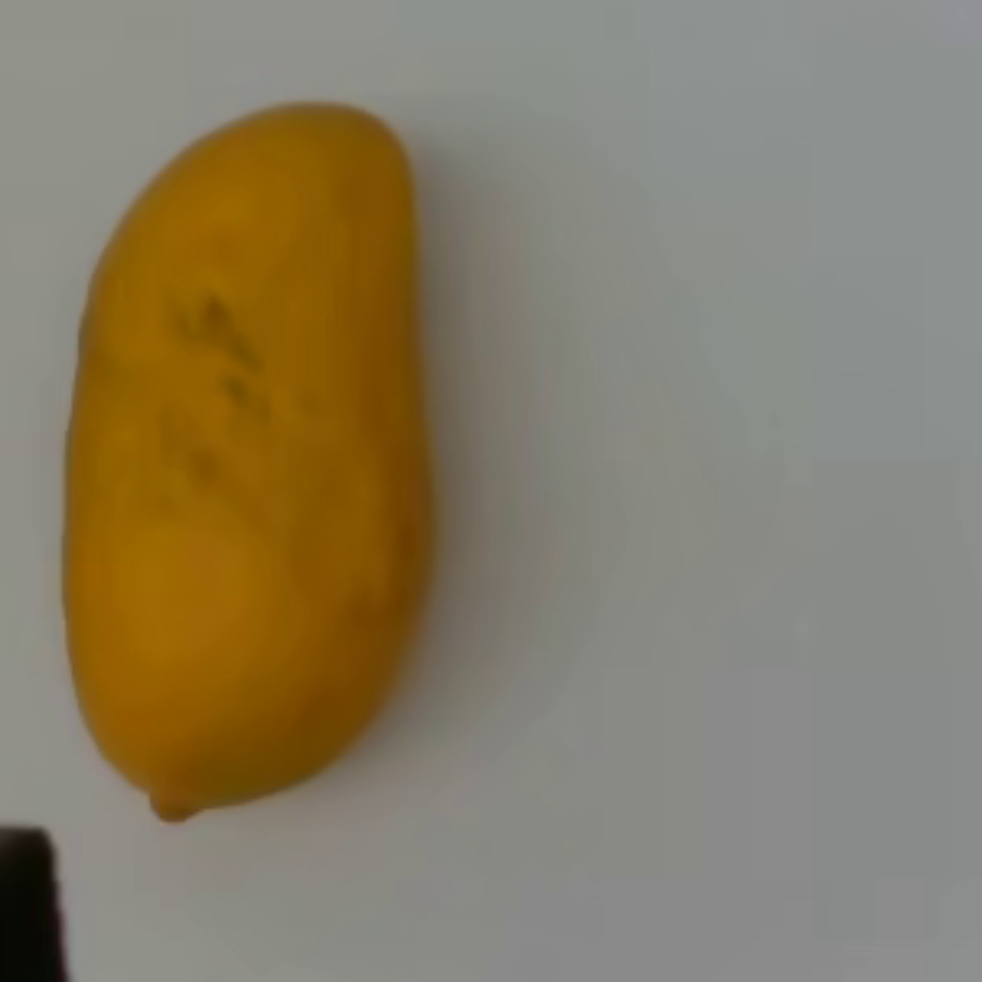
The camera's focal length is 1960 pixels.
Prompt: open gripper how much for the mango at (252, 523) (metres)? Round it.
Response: 0.06 m

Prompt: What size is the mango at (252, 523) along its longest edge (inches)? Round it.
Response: 5 in

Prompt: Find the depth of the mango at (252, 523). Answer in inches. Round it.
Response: 12 in

